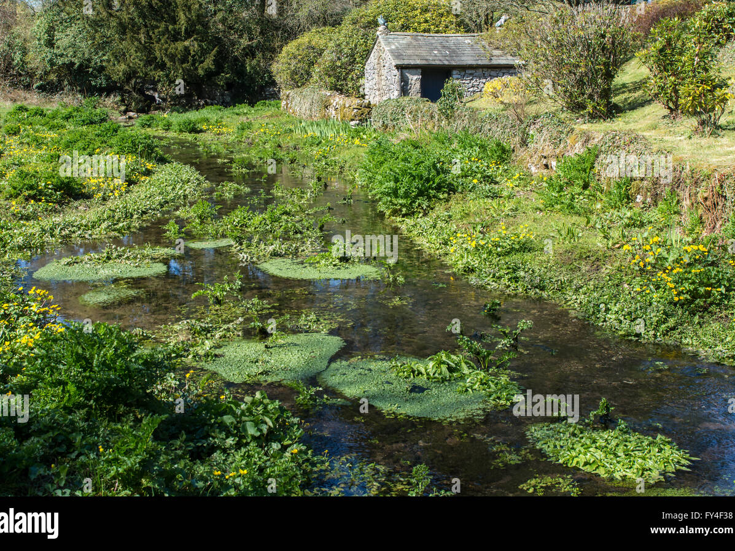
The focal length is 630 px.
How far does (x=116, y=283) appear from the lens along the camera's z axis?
11636 millimetres

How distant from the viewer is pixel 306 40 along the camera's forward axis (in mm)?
39515

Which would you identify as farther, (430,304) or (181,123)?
(181,123)

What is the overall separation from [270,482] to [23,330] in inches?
182

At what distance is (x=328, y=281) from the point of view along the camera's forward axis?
39.4ft

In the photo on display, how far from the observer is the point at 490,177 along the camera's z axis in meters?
16.6

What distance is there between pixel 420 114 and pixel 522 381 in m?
16.3

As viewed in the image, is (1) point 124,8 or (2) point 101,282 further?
(1) point 124,8

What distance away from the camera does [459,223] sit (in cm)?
1460

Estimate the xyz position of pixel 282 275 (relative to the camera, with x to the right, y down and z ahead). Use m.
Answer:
(-1.66, -0.01, 12.27)

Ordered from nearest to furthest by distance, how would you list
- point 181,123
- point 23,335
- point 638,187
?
1. point 23,335
2. point 638,187
3. point 181,123

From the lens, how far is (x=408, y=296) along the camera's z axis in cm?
1117

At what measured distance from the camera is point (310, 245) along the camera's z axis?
560 inches

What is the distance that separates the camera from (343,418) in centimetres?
722

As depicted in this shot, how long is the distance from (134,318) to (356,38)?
2831 centimetres

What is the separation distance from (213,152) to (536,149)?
56.1 ft

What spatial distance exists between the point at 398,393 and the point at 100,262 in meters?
7.74

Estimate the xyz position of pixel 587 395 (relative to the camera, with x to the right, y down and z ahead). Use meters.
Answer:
(2.66, 1.45, 7.61)

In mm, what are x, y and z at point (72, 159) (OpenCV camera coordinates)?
(-9241, -3647, 19662)

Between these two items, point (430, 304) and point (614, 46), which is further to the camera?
point (614, 46)

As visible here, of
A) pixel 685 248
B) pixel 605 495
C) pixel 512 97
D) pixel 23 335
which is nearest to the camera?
pixel 605 495

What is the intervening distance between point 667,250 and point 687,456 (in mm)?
4982

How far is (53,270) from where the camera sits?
12.2 meters
